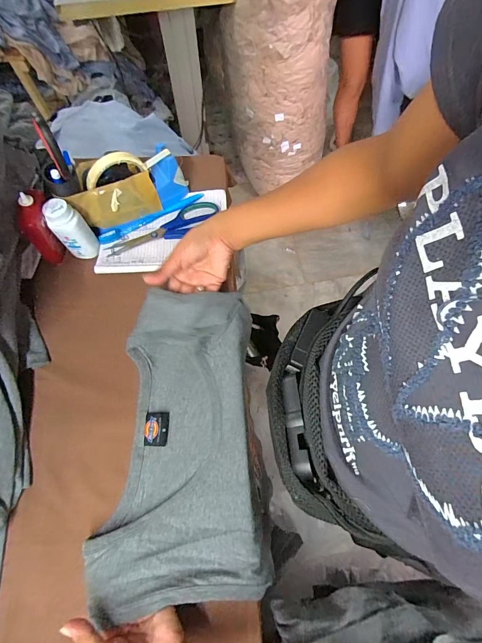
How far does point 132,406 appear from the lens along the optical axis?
0.433 meters

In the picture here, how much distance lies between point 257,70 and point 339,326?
1.099m

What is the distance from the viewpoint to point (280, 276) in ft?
4.808

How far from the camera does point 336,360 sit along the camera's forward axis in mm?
301

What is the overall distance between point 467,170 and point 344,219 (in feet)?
0.743

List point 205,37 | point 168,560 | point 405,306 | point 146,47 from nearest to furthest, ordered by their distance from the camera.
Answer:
point 405,306 → point 168,560 → point 205,37 → point 146,47

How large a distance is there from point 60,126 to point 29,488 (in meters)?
0.749

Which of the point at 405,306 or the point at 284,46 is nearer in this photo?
the point at 405,306

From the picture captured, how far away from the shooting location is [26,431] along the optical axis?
1.345ft

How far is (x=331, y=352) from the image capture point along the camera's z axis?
1.017 ft

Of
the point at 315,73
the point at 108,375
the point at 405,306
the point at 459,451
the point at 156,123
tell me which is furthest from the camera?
the point at 315,73

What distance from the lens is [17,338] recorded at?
0.438 m

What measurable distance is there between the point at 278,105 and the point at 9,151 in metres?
1.017

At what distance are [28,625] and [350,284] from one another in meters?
1.374

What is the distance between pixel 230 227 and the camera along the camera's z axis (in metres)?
0.418

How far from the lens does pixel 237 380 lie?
0.448 metres

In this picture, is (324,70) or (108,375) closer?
(108,375)

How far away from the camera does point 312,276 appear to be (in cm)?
147.6

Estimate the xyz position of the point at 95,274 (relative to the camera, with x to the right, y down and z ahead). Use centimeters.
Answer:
(-22.4, -7.3, 49.8)

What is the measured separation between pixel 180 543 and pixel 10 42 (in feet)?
5.786

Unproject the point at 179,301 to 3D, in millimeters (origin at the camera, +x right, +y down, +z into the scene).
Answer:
(-83, -26, 435)

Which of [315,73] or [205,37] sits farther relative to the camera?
[205,37]

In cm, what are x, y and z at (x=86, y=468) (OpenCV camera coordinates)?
(-19.6, 18.6, 41.1)
